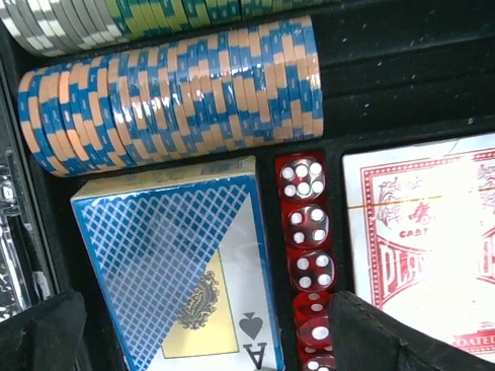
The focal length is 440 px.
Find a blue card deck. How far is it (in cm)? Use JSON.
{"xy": [186, 273], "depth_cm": 16.7}
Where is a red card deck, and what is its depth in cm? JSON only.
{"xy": [444, 242], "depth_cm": 16.3}
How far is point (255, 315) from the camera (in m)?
0.173
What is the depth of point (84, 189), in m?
0.160
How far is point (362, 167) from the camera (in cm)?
15.9
